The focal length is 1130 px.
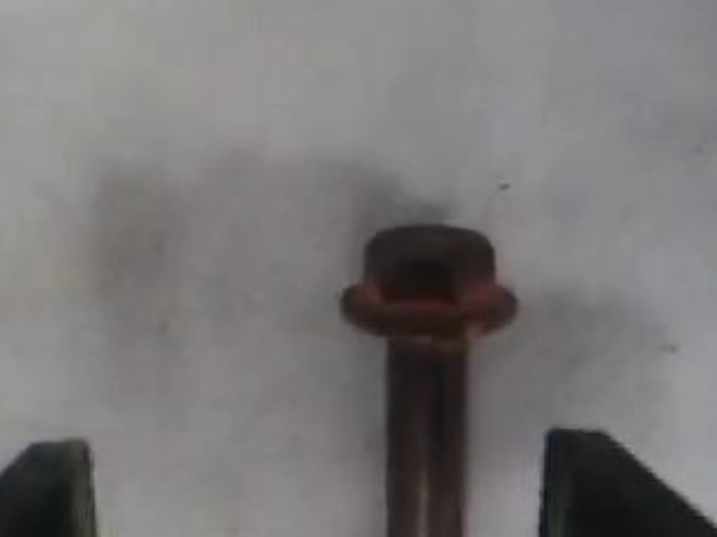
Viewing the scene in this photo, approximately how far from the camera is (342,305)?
14.3cm

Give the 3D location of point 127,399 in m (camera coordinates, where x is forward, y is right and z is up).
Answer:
(0.153, -0.031, -0.018)

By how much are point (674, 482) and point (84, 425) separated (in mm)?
80

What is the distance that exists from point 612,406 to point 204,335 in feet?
0.184

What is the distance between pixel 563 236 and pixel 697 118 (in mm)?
23

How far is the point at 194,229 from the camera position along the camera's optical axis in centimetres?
14.9

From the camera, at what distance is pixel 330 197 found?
0.150 metres

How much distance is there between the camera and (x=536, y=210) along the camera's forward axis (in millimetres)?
152

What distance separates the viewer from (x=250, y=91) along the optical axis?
0.481 ft

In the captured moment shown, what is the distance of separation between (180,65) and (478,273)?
1.84 inches

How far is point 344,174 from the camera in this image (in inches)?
5.88

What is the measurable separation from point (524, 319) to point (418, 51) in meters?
0.039

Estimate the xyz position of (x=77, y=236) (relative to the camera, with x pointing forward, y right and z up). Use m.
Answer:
(0.148, -0.037, 0.004)

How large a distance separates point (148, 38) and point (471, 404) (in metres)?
0.065

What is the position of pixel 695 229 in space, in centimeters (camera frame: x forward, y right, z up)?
(15.4, 4.5, 0.5)

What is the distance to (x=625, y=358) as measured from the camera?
0.513 ft

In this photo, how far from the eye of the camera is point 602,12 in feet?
0.485

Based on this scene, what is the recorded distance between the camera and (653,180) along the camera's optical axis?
0.500ft
